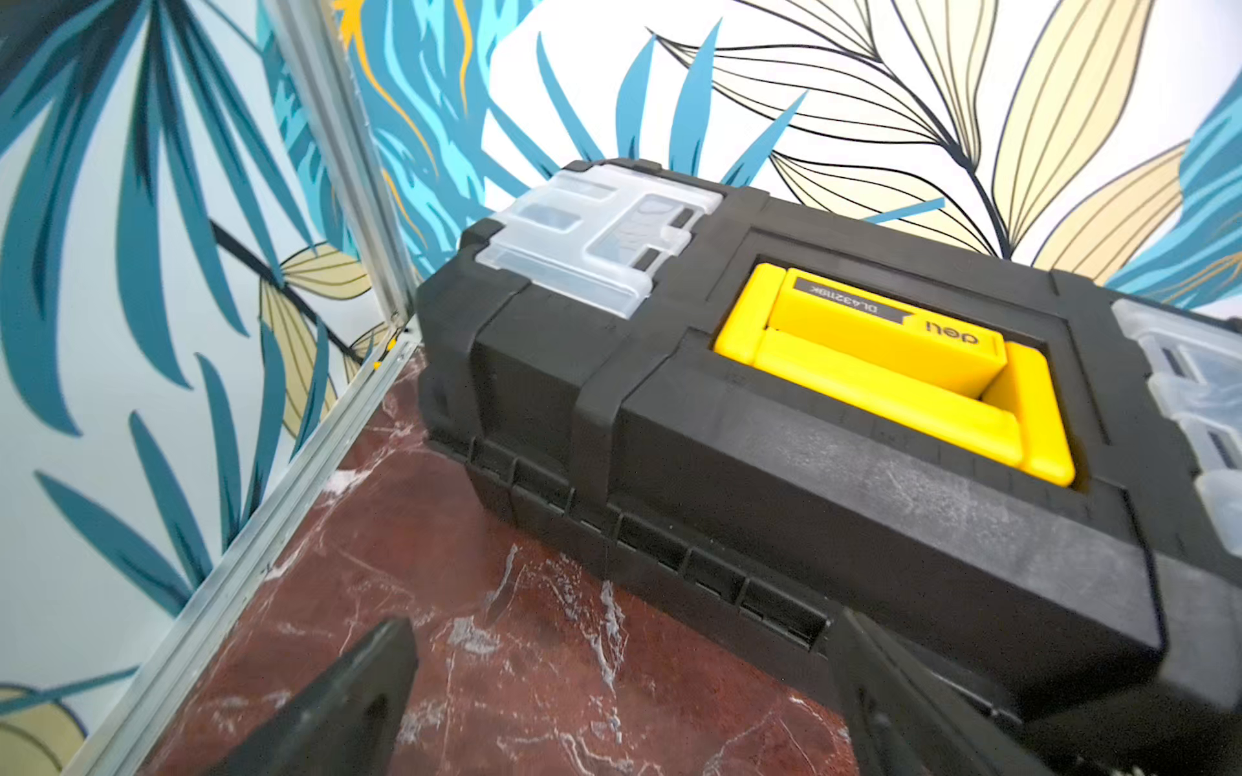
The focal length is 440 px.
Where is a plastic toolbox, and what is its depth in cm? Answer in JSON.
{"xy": [770, 486], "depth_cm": 15.1}
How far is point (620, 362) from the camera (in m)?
0.17
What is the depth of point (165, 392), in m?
0.28
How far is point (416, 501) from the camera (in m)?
0.32
